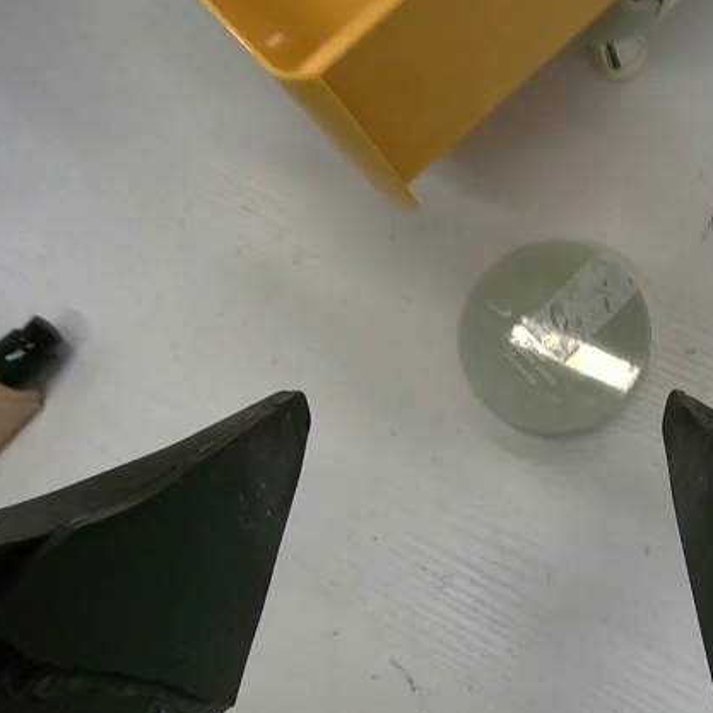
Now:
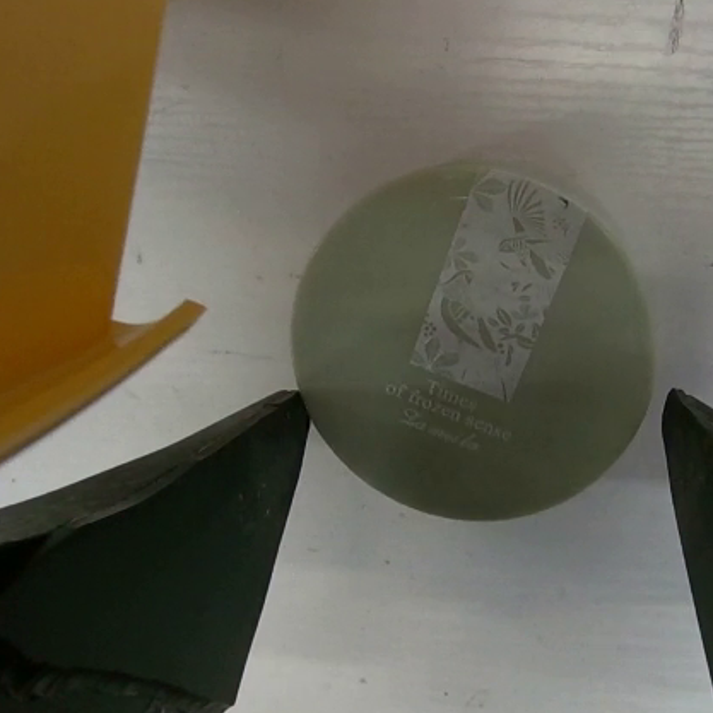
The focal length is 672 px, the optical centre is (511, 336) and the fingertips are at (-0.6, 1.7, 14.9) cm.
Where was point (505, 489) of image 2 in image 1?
[532, 409]
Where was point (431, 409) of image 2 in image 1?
[522, 353]
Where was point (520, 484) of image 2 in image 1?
[541, 409]
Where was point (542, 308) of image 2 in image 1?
[598, 326]
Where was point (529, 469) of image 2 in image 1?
[552, 404]
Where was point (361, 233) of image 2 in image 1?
[530, 259]
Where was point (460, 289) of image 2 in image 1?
[564, 301]
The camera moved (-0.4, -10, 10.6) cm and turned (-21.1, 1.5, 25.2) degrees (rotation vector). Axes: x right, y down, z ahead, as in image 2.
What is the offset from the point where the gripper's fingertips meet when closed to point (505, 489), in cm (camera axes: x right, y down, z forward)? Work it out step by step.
Same point in image 1: (532, 409)
Lens distortion: small
Without the rotation = (532, 409) rotated by (21.1, -1.5, -25.2) degrees = (490, 153)
Parallax in y = 153 - 489 = -336 px
Pixels from centre = 153 - 336 = -183 px
Depth = (focal length * move down - pixels from centre * move ahead) / parallax = (672 * (-10) - (-183) * 10.6) / (-336) = (-6720 - (-1939.8)) / (-336) = -4780.2 / (-336) = 14.2 cm
Right of the camera = (x - centre x) * depth / focal length = (505 - 511) * 14.2 / 672 = -0.1 cm
Down from the camera = (y - centre y) * depth / focal length = (489 - 336) * 14.2 / 672 = 3.2 cm
From the fingertips = (right, down, depth) - fingertips = (-0.1, 3.2, 14.2) - (-0.6, 1.7, 14.9) = (0.5, 1.5, -0.7) cm
Would closing now pinch that exact spot? yes
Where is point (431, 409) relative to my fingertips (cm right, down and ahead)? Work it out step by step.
Same point in image 1: (522, 353)
Lens distortion: small
Without the rotation = (522, 353) rotated by (21.1, -1.5, -25.2) degrees = (455, 102)
Parallax in y = 102 - 409 = -307 px
Pixels from centre = 102 - 336 = -234 px
Depth = (focal length * move down - pixels from centre * move ahead) / parallax = (672 * (-10) - (-234) * 10.6) / (-307) = (-6720 - (-2480.4)) / (-307) = -4239.6 / (-307) = 13.8 cm
Right of the camera = (x - centre x) * depth / focal length = (431 - 511) * 13.8 / 672 = -1.6 cm
Down from the camera = (y - centre y) * depth / focal length = (409 - 336) * 13.8 / 672 = 1.5 cm
From the fingertips = (right, down, depth) - fingertips = (-1.6, 1.5, 13.8) - (-0.6, 1.7, 14.9) = (-1.0, -0.2, -1.1) cm
Would closing now pinch that exact spot? yes
